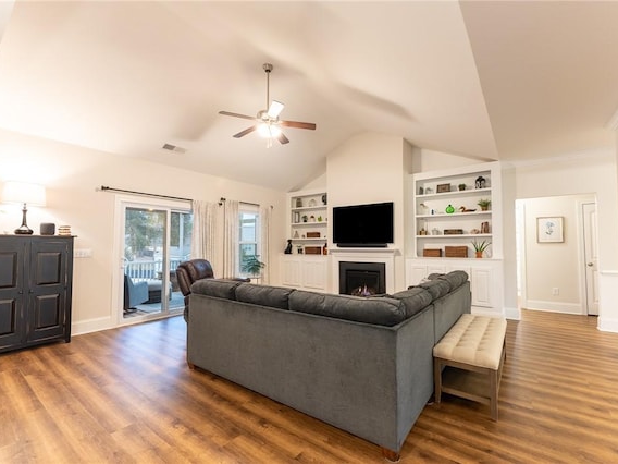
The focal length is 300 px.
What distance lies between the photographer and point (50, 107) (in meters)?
3.82

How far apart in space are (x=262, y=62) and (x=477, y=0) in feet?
8.11

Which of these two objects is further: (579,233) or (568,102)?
(579,233)

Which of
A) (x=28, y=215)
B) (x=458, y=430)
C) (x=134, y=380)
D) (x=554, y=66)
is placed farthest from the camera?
(x=28, y=215)

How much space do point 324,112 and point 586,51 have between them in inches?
136

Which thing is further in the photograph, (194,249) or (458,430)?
(194,249)

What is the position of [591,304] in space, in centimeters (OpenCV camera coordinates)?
(494, 127, 504)

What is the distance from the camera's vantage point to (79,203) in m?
4.58

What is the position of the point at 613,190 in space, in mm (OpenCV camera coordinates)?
(4564, -627, 4308)

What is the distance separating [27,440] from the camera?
207cm

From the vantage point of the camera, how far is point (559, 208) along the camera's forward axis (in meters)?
5.44

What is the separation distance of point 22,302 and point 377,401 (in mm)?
4225

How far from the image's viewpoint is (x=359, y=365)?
1919 millimetres

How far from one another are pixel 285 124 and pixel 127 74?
6.10 feet

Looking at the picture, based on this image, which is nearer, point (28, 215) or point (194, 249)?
point (28, 215)

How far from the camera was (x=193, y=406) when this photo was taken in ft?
7.96

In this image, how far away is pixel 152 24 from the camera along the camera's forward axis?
118 inches

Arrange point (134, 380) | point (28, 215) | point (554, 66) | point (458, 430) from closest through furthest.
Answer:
point (458, 430) < point (554, 66) < point (134, 380) < point (28, 215)

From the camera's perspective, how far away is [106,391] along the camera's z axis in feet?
8.89

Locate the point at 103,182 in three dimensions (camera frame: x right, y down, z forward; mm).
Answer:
(-3118, -756, 4804)

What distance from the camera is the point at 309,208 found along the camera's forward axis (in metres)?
7.38

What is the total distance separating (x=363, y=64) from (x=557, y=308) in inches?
219

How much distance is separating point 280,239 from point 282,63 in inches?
176
